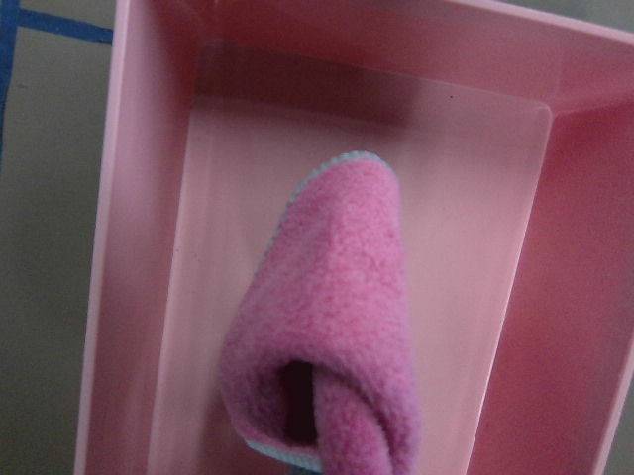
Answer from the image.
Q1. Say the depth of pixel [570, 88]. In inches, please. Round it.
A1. ~10 in

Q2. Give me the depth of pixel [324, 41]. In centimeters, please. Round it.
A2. ~24 cm

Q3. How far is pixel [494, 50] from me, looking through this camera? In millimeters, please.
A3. ~221 mm

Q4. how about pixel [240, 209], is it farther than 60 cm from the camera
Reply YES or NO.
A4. NO

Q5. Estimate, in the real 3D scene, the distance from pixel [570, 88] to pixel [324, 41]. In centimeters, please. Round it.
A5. ~14 cm

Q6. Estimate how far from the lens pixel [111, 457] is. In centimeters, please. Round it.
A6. ~23 cm

